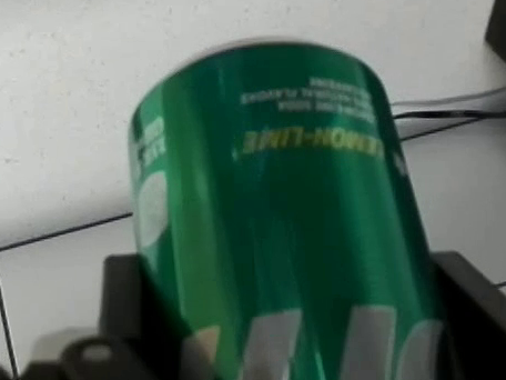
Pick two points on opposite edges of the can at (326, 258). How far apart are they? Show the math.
True size ≈ 4.8 cm
Opposite edges: (164, 303), (423, 232)
Size in the image = √((423 - 164)² + (303 - 232)²) = 269 px
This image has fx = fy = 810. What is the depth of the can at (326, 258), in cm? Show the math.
Depth = focal length × true size / size in the image = 810 × 4.8 / 269 = 14.5 cm
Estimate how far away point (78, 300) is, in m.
0.788
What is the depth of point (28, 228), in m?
0.827
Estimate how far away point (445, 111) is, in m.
0.865
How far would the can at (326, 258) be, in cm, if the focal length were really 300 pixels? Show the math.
Depth = focal length × true size / size in the image = 300 × 4.8 / 269 = 5.4 cm
